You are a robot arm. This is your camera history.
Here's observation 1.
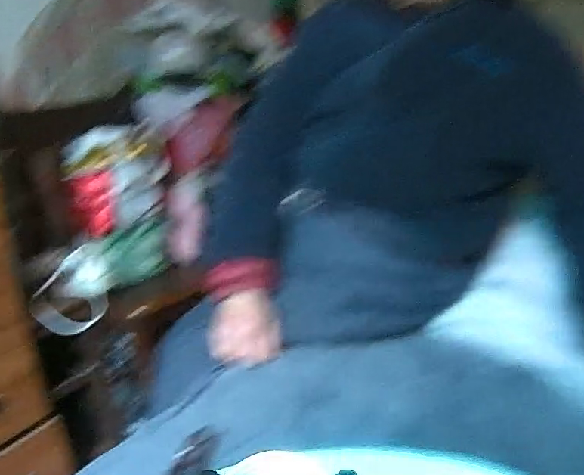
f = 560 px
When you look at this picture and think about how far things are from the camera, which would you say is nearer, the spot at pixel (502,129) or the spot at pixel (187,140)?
spot at pixel (502,129)
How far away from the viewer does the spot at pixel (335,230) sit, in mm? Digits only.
825
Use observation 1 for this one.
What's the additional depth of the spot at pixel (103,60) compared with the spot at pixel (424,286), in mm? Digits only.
926
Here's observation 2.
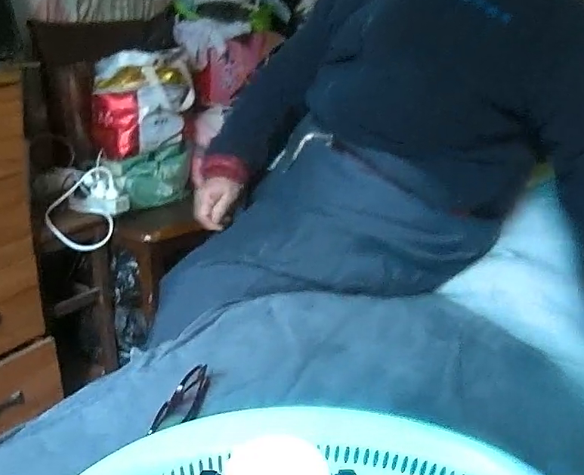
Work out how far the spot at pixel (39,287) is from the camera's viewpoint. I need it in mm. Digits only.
1180
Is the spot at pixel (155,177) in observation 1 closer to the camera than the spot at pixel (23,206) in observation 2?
nope
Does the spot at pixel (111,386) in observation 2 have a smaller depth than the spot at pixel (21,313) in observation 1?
yep
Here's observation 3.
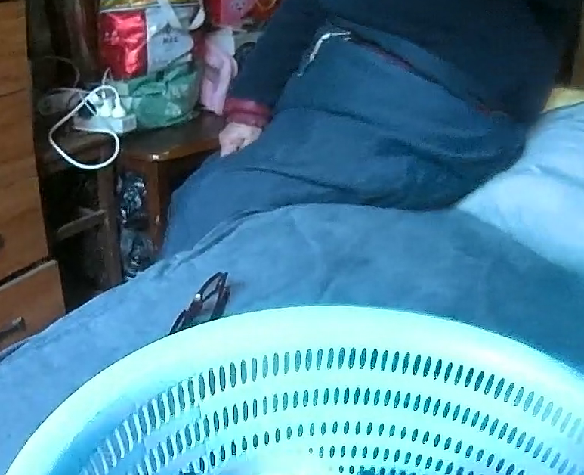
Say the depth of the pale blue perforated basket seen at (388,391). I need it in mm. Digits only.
348
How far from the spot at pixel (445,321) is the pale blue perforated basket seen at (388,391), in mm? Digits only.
58
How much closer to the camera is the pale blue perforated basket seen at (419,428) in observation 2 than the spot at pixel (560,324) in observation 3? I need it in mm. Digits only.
206
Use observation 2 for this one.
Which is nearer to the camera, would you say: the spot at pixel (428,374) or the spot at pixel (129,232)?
spot at pixel (428,374)
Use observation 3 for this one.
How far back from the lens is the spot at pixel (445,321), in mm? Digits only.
352
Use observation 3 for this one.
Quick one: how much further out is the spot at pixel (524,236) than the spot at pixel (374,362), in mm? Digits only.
417
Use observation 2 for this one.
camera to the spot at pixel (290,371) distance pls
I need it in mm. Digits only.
634
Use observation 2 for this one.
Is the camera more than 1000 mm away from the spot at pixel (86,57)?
yep
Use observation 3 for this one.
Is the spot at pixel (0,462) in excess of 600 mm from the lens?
nope
